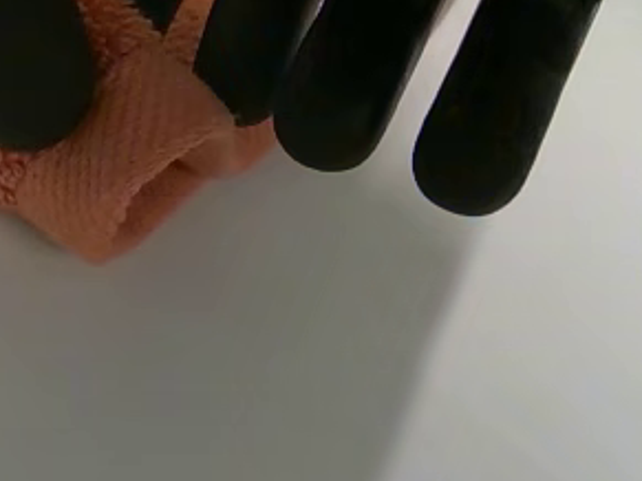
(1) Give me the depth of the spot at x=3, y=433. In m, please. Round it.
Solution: 0.18 m
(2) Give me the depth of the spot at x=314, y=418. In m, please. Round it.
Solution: 0.21 m
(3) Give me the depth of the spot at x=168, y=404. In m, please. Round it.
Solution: 0.20 m
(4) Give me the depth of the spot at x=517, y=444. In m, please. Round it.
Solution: 0.23 m
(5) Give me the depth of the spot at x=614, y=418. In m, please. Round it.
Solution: 0.25 m
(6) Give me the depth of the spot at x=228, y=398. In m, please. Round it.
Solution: 0.20 m
